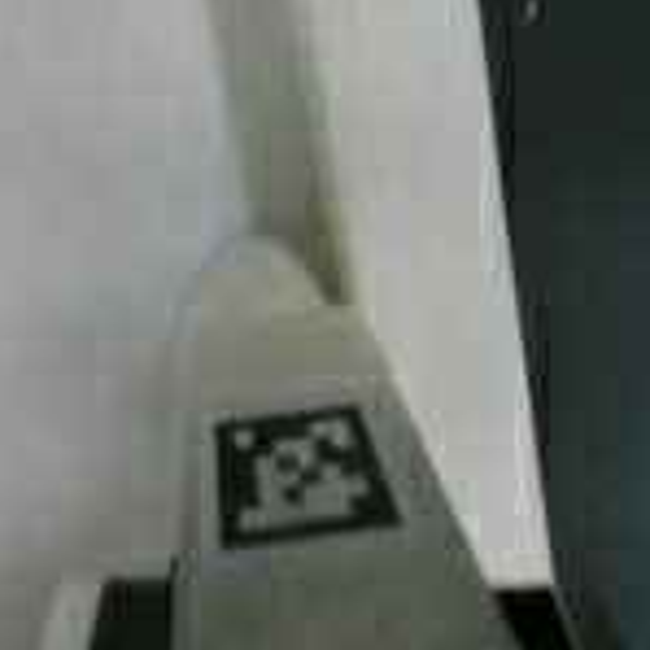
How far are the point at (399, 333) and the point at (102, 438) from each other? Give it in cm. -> 6.3cm
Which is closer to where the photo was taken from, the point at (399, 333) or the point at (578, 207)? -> the point at (399, 333)
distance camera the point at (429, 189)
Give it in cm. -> 11.8cm
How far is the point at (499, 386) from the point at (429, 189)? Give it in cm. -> 2.5cm
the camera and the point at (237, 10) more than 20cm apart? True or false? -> false
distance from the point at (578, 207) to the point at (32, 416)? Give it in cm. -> 11.9cm
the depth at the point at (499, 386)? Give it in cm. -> 12.7cm
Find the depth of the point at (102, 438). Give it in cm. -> 14.0cm
